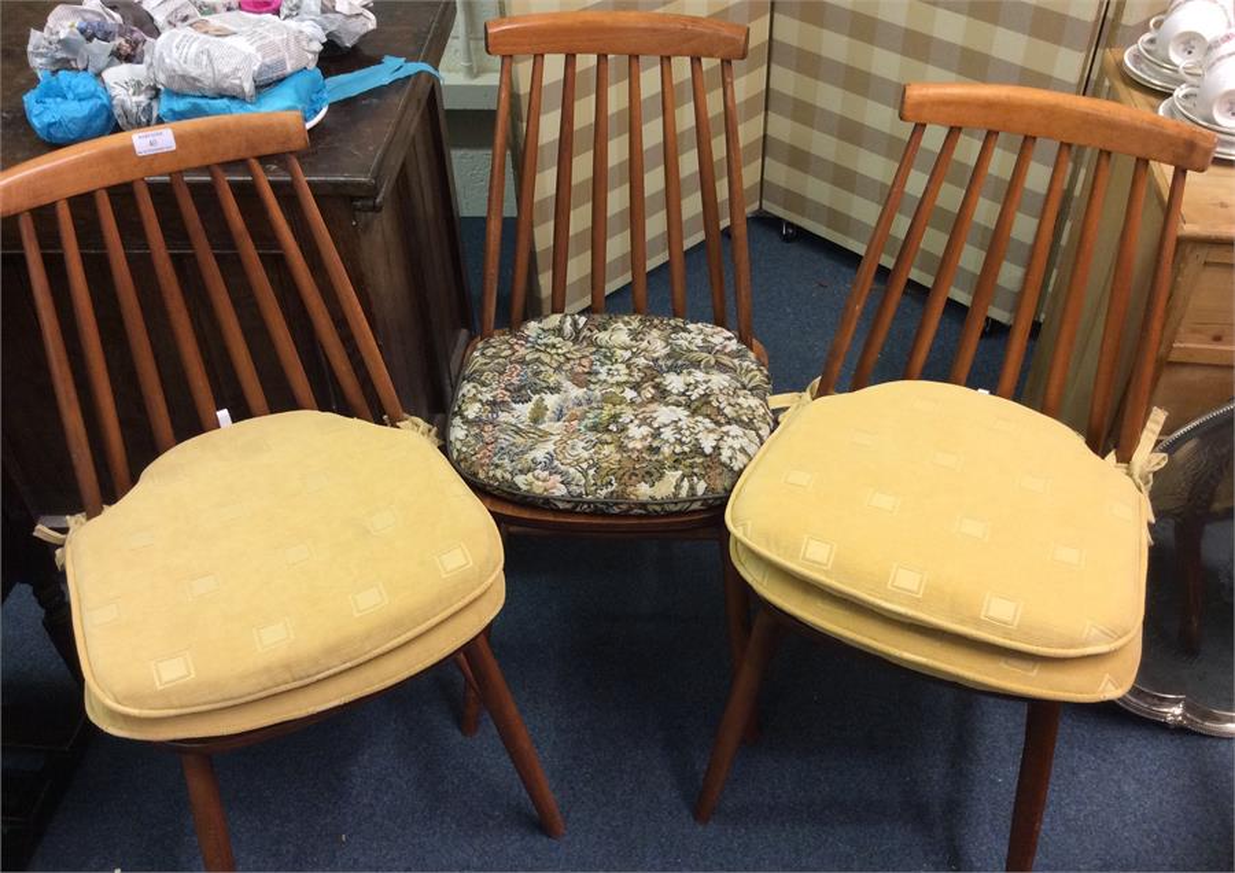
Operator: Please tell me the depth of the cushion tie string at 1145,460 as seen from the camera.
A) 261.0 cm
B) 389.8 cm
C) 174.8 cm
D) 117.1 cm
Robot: C)
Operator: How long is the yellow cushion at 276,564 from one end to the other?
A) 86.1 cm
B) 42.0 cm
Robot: B)
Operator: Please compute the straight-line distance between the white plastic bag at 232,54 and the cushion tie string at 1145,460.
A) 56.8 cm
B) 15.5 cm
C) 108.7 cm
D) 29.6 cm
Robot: C)
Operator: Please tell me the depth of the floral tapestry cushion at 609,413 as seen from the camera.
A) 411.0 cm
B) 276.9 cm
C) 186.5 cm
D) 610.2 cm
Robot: C)
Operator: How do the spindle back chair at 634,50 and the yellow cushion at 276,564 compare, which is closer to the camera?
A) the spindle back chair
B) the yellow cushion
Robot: B)
